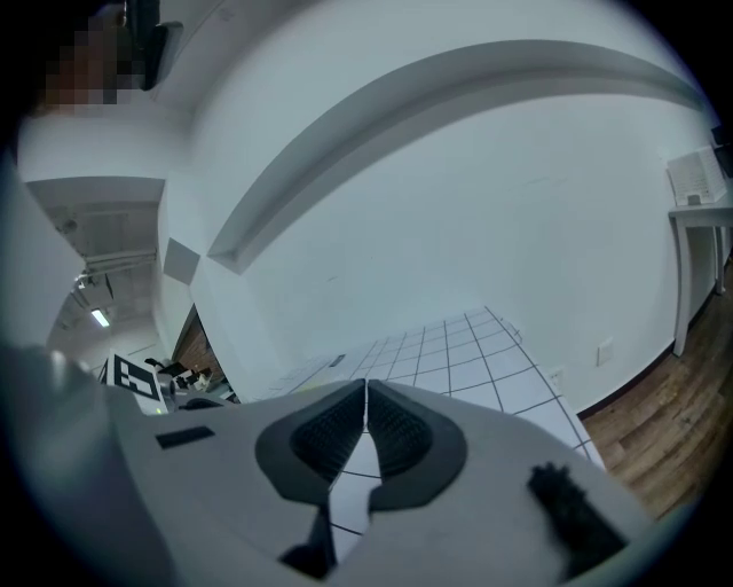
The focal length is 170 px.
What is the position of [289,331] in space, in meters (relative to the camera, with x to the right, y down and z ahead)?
(-0.390, 0.188, 0.788)

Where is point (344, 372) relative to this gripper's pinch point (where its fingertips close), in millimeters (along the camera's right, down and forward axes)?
(-67, 179, 375)

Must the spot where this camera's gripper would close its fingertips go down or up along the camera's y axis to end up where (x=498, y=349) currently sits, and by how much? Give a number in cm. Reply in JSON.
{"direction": "down", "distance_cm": 5.1}

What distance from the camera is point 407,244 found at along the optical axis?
0.52 metres

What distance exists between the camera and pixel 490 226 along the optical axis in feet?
1.38

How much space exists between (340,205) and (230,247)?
2.261 feet

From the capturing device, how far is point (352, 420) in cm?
8.4

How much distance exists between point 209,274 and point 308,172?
70.8 cm

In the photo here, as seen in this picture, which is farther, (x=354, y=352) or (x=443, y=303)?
(x=354, y=352)

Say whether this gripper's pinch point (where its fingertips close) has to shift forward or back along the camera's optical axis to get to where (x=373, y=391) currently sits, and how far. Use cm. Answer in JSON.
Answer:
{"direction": "back", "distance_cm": 1.8}

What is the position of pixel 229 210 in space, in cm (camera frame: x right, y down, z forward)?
(-57.9, -34.4, 56.2)

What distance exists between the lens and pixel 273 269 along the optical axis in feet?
2.42

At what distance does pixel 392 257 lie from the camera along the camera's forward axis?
54.4cm

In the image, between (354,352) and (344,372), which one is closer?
(344,372)

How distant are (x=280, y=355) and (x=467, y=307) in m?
0.93

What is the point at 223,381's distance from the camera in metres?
1.02

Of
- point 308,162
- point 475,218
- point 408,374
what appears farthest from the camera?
point 308,162

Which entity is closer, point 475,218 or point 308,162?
point 475,218

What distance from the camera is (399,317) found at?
0.58 meters

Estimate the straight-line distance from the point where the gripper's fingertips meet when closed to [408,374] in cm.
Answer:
27.8

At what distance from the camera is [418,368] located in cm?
34.4

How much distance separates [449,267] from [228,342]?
3.374 ft

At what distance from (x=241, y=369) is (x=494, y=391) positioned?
101.9cm

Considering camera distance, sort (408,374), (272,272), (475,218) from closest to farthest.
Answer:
(408,374) → (475,218) → (272,272)

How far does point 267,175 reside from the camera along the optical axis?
0.49 m

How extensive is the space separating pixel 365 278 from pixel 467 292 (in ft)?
1.09

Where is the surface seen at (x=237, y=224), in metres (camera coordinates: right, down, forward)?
(-0.600, -0.315, 0.646)
